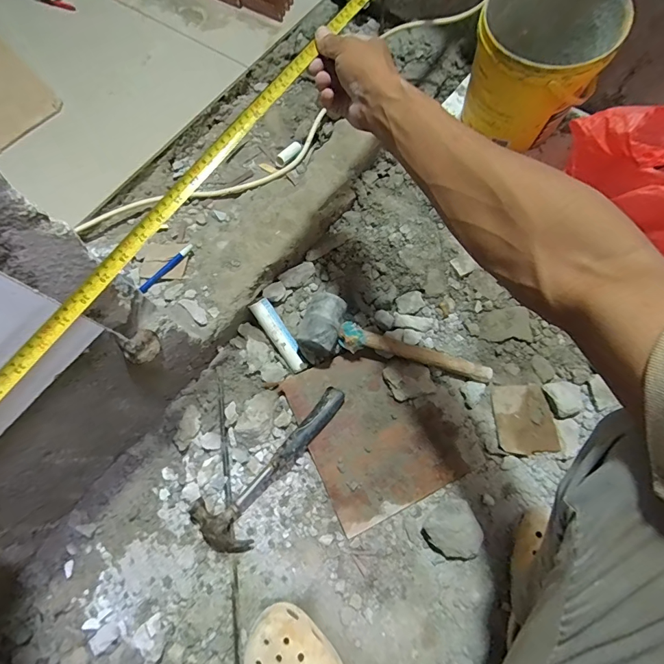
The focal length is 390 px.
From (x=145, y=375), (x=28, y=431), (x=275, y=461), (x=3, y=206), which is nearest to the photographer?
(x=3, y=206)

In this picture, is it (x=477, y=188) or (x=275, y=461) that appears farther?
(x=275, y=461)

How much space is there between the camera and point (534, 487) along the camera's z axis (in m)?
0.596

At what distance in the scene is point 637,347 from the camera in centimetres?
21.8

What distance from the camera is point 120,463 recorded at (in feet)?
1.942

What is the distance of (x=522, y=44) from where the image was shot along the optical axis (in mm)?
659

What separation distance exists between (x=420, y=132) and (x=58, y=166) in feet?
2.368

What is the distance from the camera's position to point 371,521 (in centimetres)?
57.0

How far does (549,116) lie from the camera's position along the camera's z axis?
601mm

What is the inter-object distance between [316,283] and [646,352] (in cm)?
52.6

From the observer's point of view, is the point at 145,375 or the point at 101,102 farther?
the point at 101,102

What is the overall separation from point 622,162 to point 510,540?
1.721 feet

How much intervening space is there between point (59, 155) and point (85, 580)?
2.411 feet

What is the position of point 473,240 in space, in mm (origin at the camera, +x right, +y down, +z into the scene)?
(117, -77, 326)

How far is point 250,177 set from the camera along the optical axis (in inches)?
28.53

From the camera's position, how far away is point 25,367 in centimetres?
33.1

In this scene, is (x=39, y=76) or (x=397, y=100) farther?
(x=39, y=76)

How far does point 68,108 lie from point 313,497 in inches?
34.06

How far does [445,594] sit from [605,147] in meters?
0.617

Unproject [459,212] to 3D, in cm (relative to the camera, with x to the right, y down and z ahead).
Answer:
(10.8, -10.2, 33.1)

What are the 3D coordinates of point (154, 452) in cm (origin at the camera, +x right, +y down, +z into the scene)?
(-27.6, 18.6, 61.2)

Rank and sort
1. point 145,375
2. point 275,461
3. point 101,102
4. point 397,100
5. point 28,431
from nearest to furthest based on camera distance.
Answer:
point 397,100
point 28,431
point 145,375
point 275,461
point 101,102

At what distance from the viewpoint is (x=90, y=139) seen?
0.733 meters
